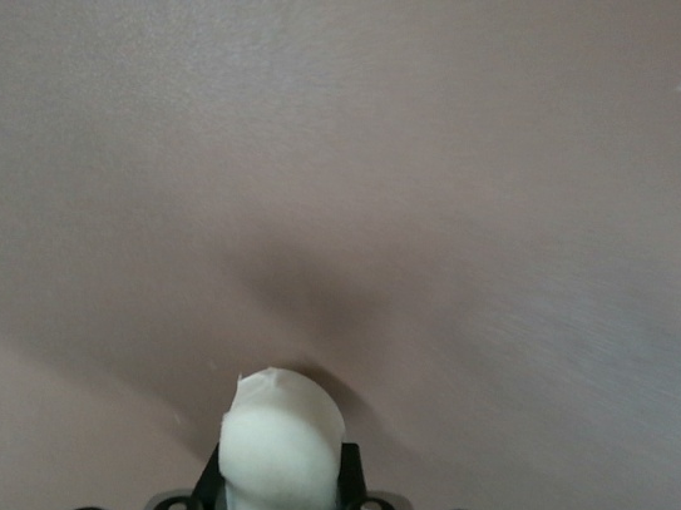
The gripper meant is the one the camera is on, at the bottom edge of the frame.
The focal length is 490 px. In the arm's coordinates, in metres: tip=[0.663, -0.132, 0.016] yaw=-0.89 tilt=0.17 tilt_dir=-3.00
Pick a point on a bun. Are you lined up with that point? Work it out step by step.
Bun: pixel (281, 465)
Spot straight below the gripper: (285, 489)
Offset right in the image ~ 0.004 m
Offset up in the image ~ 0.025 m
Image right, in the arm's axes = (cos(yaw), sin(yaw)) = (cos(-0.89), sin(-0.89)) = (0.629, -0.777)
Image up, in the arm's axes = (-sin(yaw), cos(yaw)) = (0.777, 0.629)
Move = offset right * image right + offset up * image up = 0.004 * (0.629, -0.777) + 0.025 * (0.777, 0.629) = (0.022, 0.013) m
Goal = tip + move = (0.663, -0.132) + (0.022, 0.013) = (0.685, -0.119) m
Distance to move = sqrt(0.022**2 + 0.013**2) = 0.026 m
Lined up (within 0.02 m)? 0.026 >= 0.02, so no
